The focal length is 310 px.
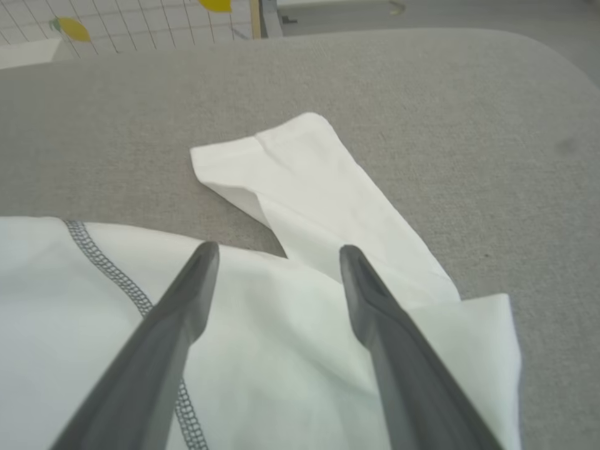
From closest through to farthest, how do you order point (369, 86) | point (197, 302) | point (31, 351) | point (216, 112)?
point (197, 302), point (31, 351), point (216, 112), point (369, 86)

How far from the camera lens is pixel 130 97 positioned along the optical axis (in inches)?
9.47

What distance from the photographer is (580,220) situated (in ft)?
0.675

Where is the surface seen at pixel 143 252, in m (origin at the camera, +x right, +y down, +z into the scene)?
(-0.079, 0.014, 0.149)

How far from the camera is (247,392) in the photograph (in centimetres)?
13.5

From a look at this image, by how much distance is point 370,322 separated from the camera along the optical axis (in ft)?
0.265

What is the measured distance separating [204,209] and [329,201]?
7.7 cm

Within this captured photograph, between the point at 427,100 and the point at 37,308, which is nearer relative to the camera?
the point at 37,308

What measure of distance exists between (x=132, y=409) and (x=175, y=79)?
269mm

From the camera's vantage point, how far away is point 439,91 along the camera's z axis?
0.260 m

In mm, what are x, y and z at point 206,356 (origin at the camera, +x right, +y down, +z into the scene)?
(-43, 61, 140)

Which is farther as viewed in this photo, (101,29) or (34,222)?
(101,29)

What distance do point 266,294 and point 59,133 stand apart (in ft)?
0.688

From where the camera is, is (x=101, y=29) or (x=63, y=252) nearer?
(x=63, y=252)

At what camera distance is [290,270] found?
149 mm

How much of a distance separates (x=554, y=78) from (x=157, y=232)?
0.348 m

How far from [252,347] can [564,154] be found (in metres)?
0.253

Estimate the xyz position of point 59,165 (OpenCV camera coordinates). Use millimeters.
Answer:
(-170, -42, 199)

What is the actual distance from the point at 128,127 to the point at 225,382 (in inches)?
7.63

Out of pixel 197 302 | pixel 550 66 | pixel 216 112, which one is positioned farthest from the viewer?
pixel 550 66

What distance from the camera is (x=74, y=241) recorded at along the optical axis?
0.145 metres

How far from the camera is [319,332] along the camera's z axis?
0.142m

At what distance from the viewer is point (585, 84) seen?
11.13 inches
